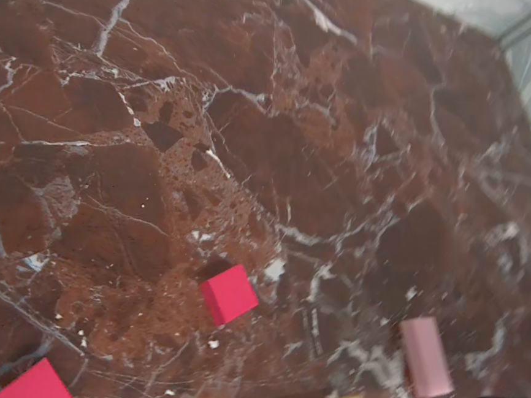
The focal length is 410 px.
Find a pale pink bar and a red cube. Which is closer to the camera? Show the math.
Pale pink bar: pixel (419, 330), depth ≈ 36.3 cm
Red cube: pixel (231, 297), depth ≈ 28.3 cm
Compare the depths: 28.3 < 36.3
Closer: red cube
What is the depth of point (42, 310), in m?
0.237
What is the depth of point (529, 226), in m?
0.552
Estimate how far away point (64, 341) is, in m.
0.238
